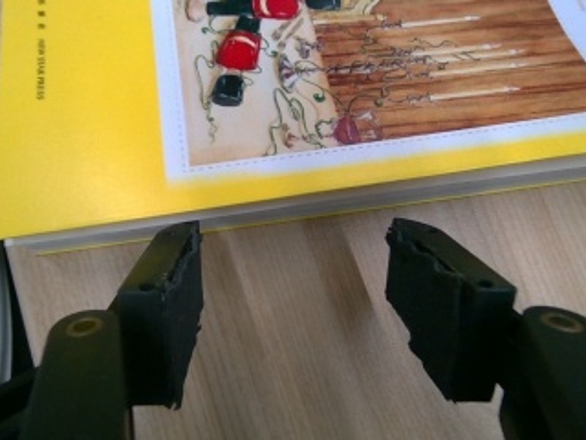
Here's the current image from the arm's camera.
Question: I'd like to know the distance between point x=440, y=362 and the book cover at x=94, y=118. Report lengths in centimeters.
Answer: 9.8 cm

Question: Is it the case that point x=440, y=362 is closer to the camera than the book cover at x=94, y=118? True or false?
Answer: true

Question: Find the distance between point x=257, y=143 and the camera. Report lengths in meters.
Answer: 0.102 m

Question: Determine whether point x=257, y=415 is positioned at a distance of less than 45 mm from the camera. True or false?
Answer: false

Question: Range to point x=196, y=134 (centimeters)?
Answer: 10.1 cm

